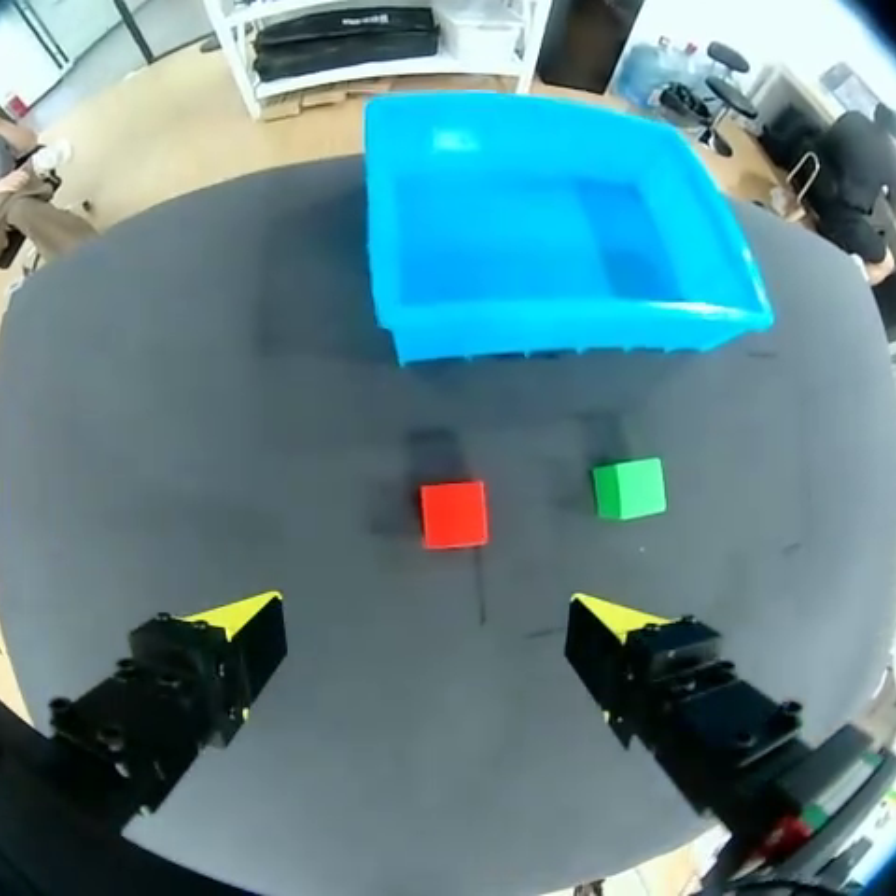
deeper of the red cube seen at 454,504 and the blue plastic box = the blue plastic box
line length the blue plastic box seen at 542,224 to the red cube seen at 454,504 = 7.6 inches
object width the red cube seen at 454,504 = 1.2 inches
